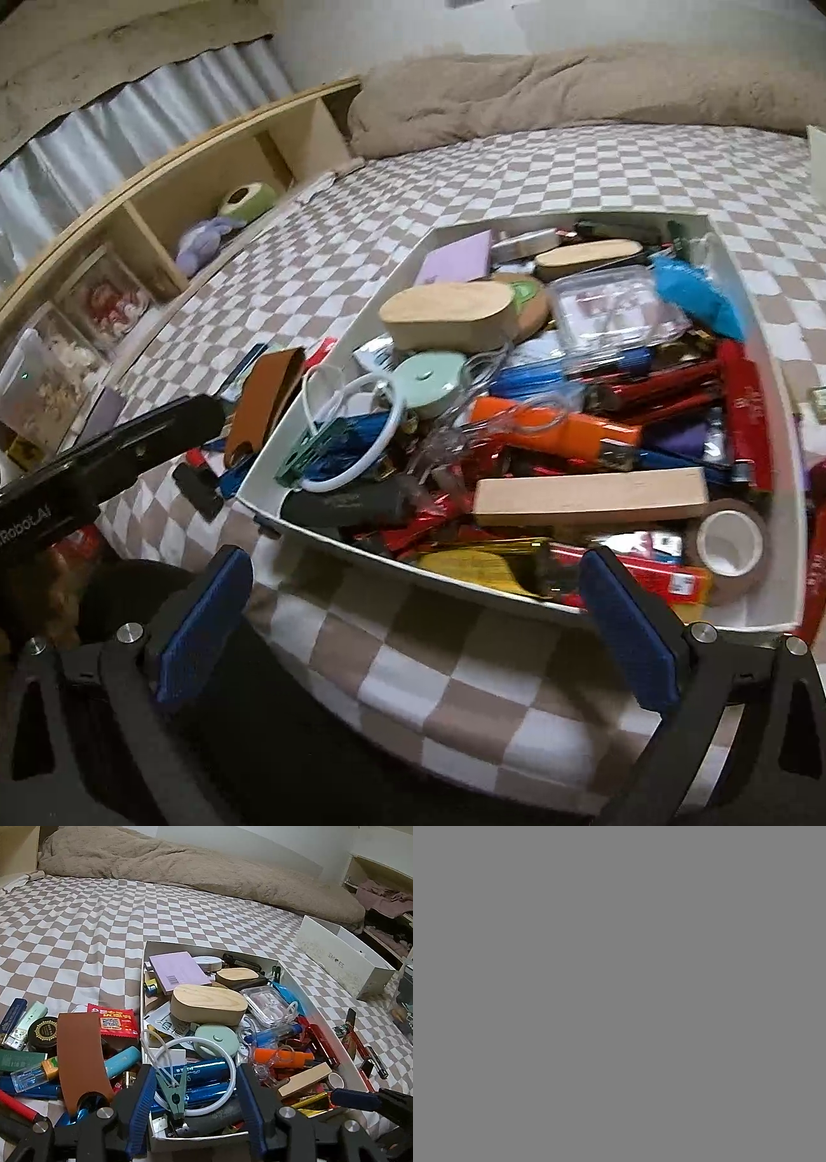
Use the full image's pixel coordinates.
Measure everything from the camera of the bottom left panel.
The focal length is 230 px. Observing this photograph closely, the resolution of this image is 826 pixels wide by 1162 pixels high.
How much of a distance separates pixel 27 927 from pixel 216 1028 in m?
0.479

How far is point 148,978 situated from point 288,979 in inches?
10.05

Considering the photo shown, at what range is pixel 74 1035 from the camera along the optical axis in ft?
0.604

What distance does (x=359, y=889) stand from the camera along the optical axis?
4.082 feet

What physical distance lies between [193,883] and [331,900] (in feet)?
2.748

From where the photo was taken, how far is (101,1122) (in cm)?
6.5

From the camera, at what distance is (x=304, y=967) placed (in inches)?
23.48

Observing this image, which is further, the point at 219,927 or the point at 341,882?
the point at 341,882

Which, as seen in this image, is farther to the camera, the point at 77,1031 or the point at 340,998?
the point at 340,998

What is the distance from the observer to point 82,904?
54.5 centimetres

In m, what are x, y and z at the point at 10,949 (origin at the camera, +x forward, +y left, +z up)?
(0.302, 0.371, 0.097)

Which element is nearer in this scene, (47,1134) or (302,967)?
(47,1134)

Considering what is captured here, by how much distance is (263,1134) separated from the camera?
6.7cm

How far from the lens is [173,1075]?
19.0 centimetres

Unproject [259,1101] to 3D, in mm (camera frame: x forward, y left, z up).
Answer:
(84, -23, -44)

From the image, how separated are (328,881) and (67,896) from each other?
169.3 cm

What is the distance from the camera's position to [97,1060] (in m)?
0.176
